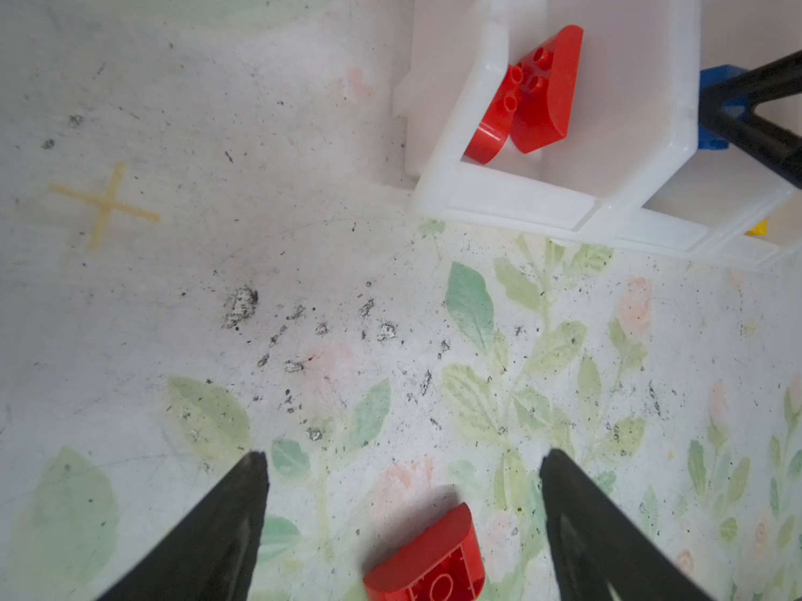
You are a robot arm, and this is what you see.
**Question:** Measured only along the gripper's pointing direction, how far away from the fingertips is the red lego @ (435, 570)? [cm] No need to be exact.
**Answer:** It's 3 centimeters.

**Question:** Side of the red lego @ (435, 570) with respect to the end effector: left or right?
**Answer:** right

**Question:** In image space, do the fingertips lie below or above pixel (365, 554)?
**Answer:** The fingertips appear above pixel (365, 554) in the image.

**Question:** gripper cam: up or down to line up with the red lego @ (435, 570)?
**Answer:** Down, in the image.

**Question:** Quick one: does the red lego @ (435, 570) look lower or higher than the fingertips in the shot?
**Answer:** The red lego @ (435, 570) is lower in the shot.

